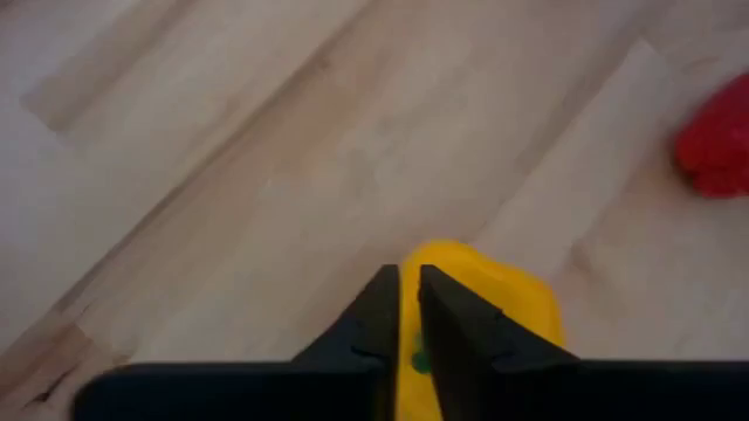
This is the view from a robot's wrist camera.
(1) Would the hand remain short of the red pepper seen at <714, 138> following a 4.2 cm forward move along its axis? Yes or no?
Solution: Yes
(2) What's the lateral misalignment of the red pepper seen at <714, 138> relative to the jaws (centimetres)? Count right as positive.
Solution: 16.6
(3) Gripper vs the red pepper seen at <714, 138> in the camera picture: move up or move down to point straight at it?
Solution: up
